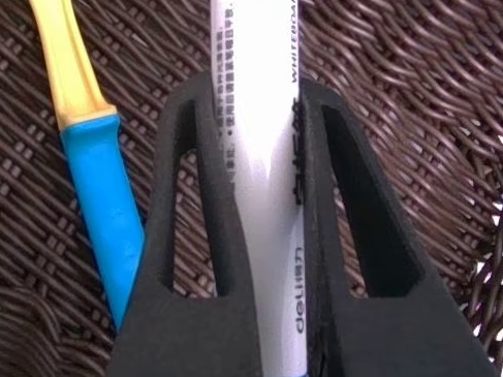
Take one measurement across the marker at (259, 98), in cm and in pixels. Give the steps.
Actual size ≈ 2.2 cm
Edge pixels: (213, 100), (299, 98)
Size in the image = √((299 - 213)² + (100 - 98)²) = 86 px
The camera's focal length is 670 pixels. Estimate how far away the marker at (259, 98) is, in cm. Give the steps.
Depth = focal length · actual size / size in the image = 670 · 2.2 / 86 = 17.1 cm
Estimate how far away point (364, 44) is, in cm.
22.6
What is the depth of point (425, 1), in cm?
20.4
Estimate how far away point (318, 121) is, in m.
0.161
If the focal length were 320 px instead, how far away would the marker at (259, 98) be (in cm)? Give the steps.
Depth = focal length · actual size / size in the image = 320 · 2.2 / 86 = 8.2 cm
